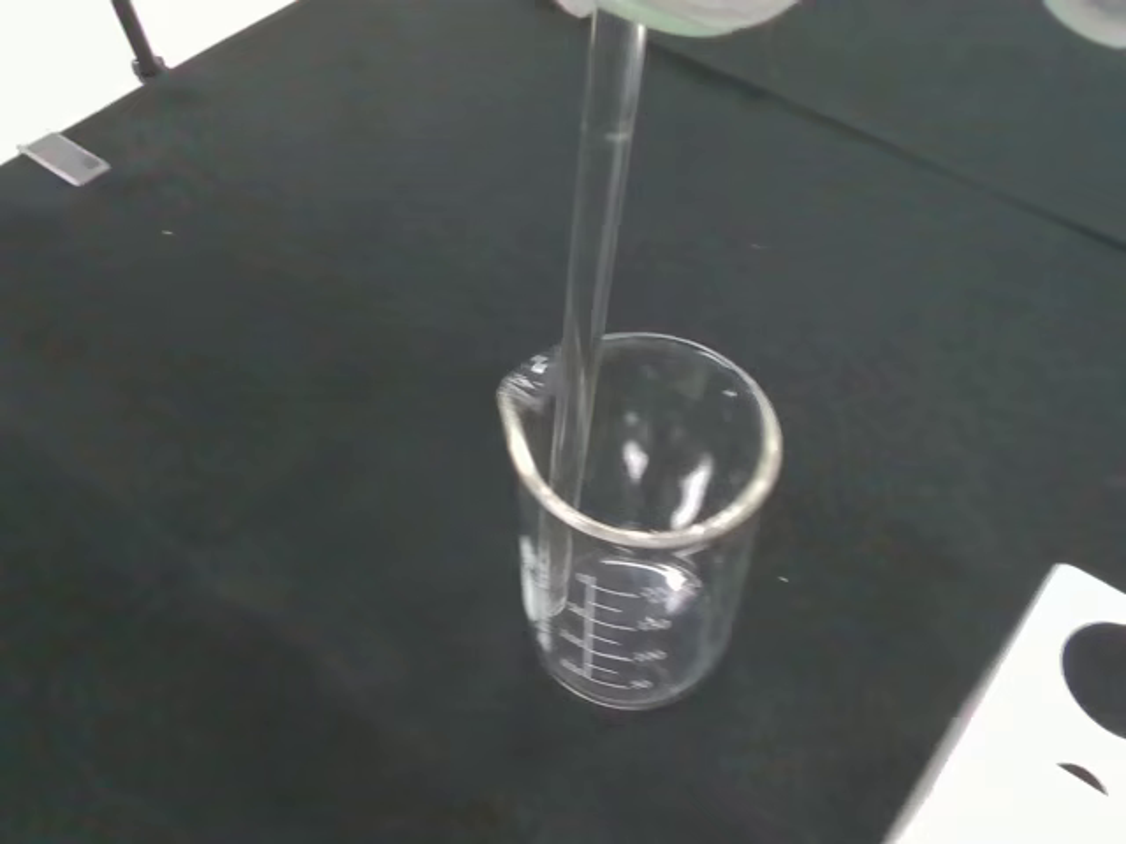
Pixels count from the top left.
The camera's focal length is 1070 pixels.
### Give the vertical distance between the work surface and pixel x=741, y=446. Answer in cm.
8.5 centimetres.

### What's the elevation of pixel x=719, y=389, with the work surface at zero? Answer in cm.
9.0 centimetres.

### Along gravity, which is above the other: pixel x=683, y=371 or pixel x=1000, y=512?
Pixel x=683, y=371.

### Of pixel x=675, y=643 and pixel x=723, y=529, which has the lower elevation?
Pixel x=675, y=643.

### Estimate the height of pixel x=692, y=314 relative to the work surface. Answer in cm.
0.0 centimetres.

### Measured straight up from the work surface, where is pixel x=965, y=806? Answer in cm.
8.1 centimetres.

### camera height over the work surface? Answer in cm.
30.7 centimetres.

